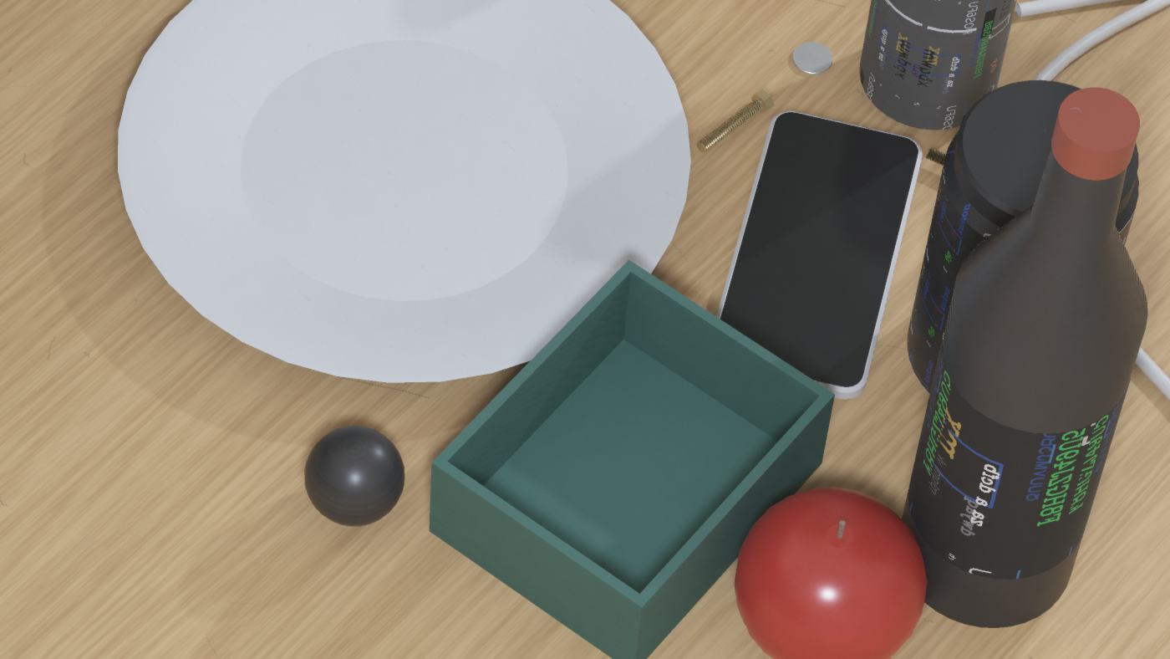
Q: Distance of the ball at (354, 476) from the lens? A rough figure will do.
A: 1.6 m
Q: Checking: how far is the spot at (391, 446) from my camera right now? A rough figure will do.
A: 1.6 m
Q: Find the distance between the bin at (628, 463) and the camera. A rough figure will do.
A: 1.6 m
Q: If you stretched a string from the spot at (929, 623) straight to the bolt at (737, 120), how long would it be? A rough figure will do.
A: 0.3 m
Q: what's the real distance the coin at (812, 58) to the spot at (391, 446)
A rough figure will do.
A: 0.3 m
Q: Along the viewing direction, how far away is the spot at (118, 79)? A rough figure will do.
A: 1.8 m
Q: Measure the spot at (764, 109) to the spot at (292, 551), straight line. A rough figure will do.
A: 0.3 m
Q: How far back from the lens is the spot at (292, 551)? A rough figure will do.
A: 1.6 m
